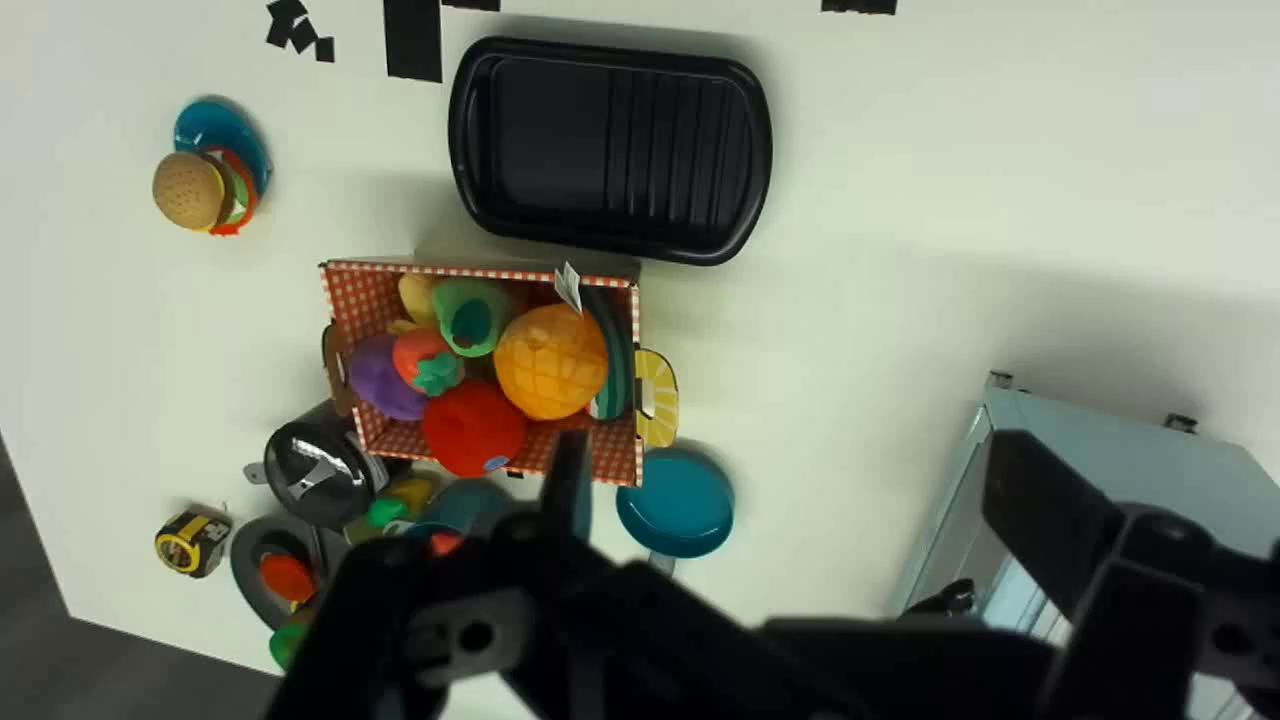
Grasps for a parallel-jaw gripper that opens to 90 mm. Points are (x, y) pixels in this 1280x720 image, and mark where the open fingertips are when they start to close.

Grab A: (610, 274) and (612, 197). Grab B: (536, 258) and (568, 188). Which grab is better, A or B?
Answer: B

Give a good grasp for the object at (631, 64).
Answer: [[572, 256], [577, 206]]

